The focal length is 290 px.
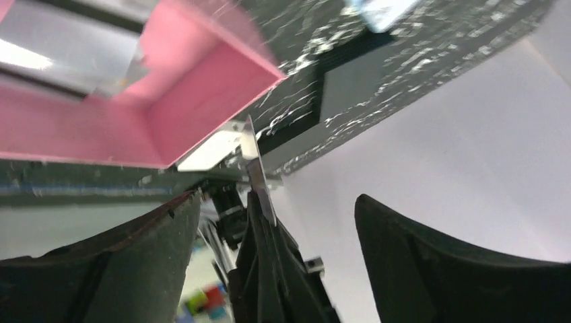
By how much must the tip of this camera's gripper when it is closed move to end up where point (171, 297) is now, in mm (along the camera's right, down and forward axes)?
(-41, 35, -35)

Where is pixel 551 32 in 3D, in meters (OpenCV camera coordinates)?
(0.591, -0.287, 0.629)

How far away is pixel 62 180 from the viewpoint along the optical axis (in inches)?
14.32

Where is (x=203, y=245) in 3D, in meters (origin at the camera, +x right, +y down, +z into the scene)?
(-0.257, 0.275, 0.977)

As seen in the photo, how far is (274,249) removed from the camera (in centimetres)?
18.2

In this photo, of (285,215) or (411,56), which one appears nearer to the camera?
(411,56)

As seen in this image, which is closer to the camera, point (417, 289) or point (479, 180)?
point (417, 289)

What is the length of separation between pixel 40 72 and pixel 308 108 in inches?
14.57

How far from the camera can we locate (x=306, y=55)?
1.169 feet

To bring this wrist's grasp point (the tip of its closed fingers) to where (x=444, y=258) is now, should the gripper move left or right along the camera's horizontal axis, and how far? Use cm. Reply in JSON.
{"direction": "right", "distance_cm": 4.2}

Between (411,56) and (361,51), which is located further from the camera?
(411,56)

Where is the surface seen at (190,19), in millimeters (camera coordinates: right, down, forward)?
(-71, -115, 230)

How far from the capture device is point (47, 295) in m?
0.055

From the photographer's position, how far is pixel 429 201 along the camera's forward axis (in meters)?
0.751

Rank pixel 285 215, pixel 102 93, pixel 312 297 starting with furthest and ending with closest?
pixel 285 215, pixel 102 93, pixel 312 297

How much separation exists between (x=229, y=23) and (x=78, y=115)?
14.5 centimetres

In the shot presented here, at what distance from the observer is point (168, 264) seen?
0.365 feet

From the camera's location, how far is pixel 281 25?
11.39 inches

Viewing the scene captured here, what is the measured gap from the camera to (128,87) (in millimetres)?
262

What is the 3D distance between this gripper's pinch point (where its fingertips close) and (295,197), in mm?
759

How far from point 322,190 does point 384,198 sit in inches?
6.92

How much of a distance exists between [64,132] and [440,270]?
25.3 cm

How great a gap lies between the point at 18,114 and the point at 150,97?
0.108 m

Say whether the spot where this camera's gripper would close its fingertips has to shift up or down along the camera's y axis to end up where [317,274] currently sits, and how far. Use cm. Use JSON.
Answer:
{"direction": "down", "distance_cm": 7.0}

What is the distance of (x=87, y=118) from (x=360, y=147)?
2.336ft

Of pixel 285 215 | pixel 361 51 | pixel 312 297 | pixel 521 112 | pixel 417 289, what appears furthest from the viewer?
pixel 285 215

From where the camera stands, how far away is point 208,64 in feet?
0.885
